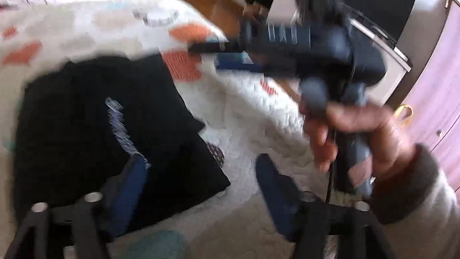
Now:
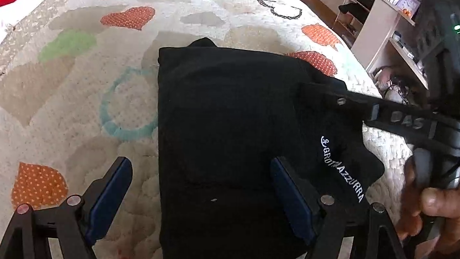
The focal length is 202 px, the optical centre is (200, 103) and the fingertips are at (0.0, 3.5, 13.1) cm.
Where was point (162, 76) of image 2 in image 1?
[27, 103]
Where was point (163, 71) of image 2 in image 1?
[28, 99]
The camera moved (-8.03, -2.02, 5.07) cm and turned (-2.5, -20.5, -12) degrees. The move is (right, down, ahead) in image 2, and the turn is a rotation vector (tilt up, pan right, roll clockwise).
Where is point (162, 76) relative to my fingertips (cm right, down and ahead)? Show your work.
In image 1: (27, 103)
Lens distortion: too large to triangulate
Estimated depth ≈ 18.1 cm
Right of the camera = (x − centre x) × depth ÷ focal length = (162 − 200) × 18.1 ÷ 202 = -3.4 cm
Down from the camera = (y − centre y) × depth ÷ focal length = (76 − 103) × 18.1 ÷ 202 = -2.4 cm
Offset = (right, down, depth) − fingertips = (-3.4, -2.4, 18.1) − (0.0, 3.5, 13.1) = (-3.4, -5.9, 5.0) cm
Between the fingers? no
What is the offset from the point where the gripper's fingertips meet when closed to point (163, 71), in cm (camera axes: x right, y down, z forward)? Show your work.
In image 1: (28, 99)
Lens distortion: too large to triangulate
Estimated depth ≈ 18.5 cm
Right of the camera = (x − centre x) × depth ÷ focal length = (163 − 200) × 18.5 ÷ 202 = -3.4 cm
Down from the camera = (y − centre y) × depth ÷ focal length = (71 − 103) × 18.5 ÷ 202 = -2.9 cm
Offset = (right, down, depth) − fingertips = (-3.4, -2.9, 18.5) − (0.0, 3.5, 13.1) = (-3.4, -6.4, 5.4) cm
Between the fingers? no
